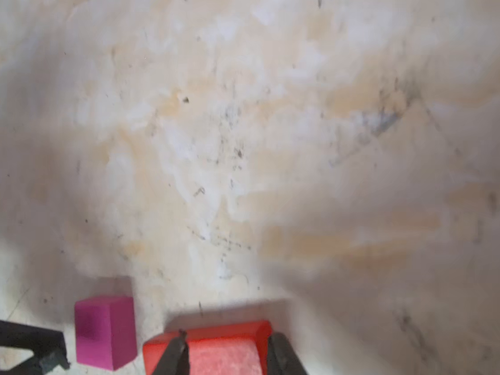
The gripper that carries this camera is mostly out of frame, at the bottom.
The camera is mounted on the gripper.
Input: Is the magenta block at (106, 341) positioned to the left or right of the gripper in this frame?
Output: left
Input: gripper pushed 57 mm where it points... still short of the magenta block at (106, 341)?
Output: no
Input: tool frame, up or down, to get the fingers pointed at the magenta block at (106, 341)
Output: down
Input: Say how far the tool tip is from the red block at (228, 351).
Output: around 0.02 m
